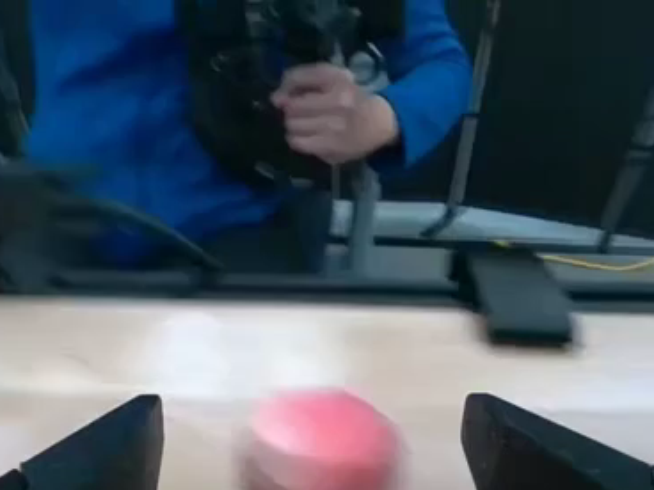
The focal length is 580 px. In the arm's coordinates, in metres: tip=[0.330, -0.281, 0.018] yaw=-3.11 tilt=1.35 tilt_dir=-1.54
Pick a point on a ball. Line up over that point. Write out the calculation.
Ball: pixel (317, 471)
Going straight down, the gripper lands at: (317, 425)
Offset right in the picture ≈ -0.001 m
Offset up in the picture ≈ -0.014 m
Picture right, in the arm's axes = (cos(yaw), sin(yaw)) = (cos(-3.11), sin(-3.11)) = (-1.000, -0.032)
Picture up, in the arm's axes = (-sin(yaw), cos(yaw)) = (0.032, -1.000)
Move = offset right · picture right + offset up · picture up = -0.001 · (-1.000, -0.032) + (-0.014) · (0.032, -1.000) = (0.001, 0.014) m
Target = tip + move = (0.330, -0.281) + (0.001, 0.014) = (0.331, -0.267) m
Length of the move = √(0.001² + 0.014²) = 0.014 m
Lined up before the move (within 0.02 m)? 0.014 < 0.02, so yes
